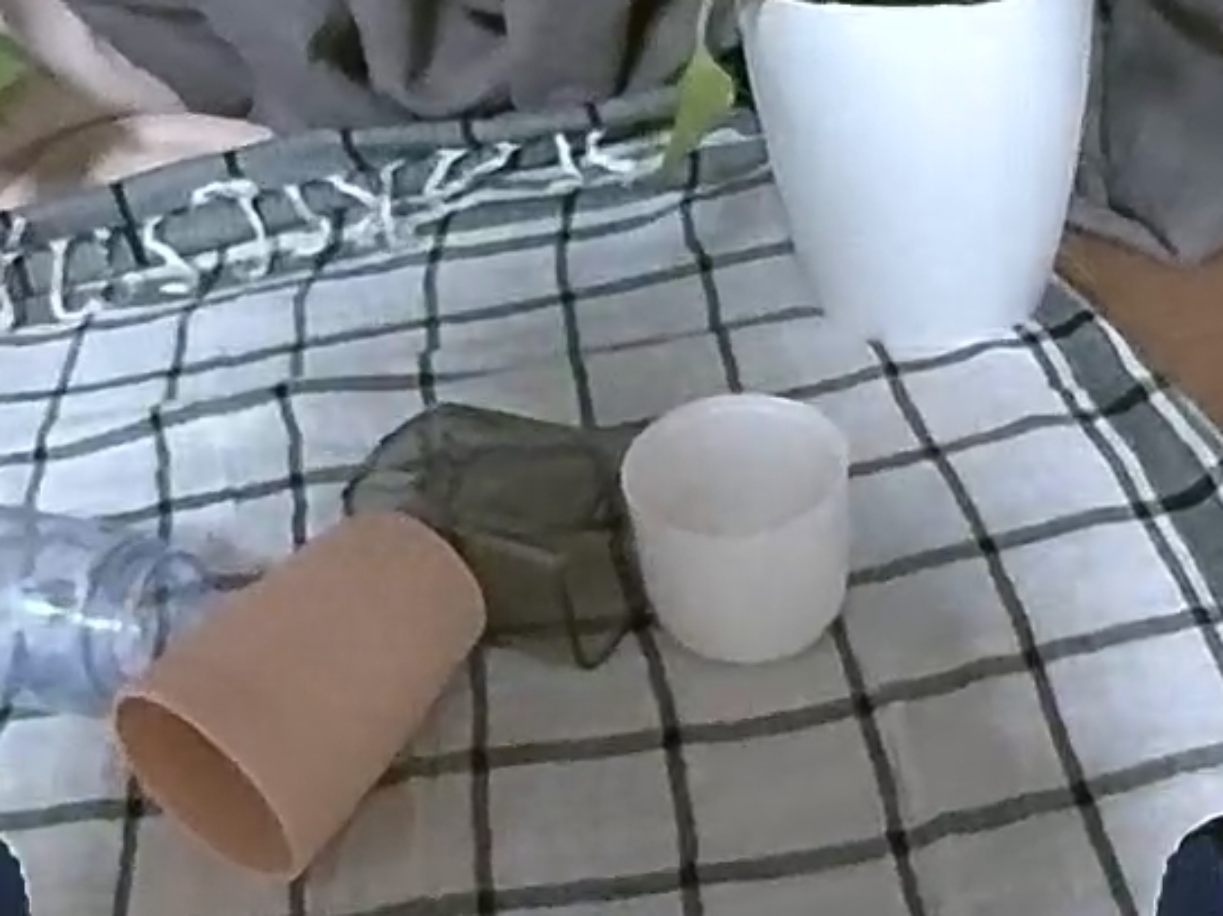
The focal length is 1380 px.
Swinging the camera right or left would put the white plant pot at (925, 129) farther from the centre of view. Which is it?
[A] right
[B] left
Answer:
[B] left
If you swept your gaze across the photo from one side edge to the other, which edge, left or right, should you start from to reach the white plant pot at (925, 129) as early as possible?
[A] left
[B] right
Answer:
[B] right
